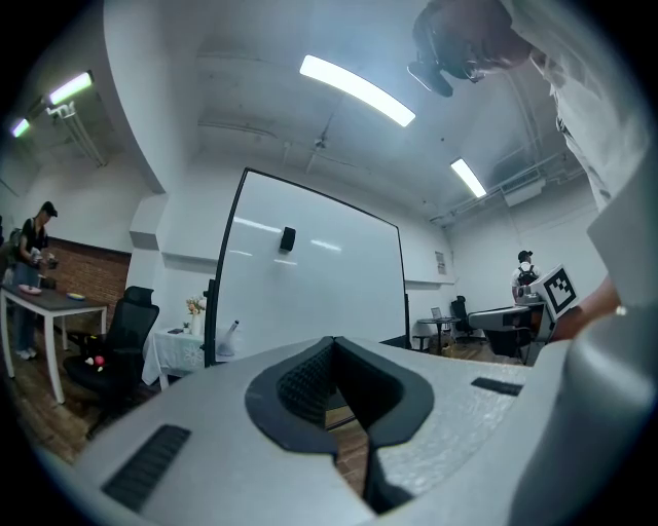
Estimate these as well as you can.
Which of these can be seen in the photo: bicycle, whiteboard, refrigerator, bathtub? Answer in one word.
Whiteboard

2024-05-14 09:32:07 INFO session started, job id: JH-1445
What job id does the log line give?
JH-1445

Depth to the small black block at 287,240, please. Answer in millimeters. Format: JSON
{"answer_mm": 686}

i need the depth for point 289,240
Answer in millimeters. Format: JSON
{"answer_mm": 692}

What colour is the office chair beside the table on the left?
The office chair is black.

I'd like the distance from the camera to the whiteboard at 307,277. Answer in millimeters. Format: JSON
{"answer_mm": 739}

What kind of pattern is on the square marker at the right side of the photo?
Black and white blocky squares

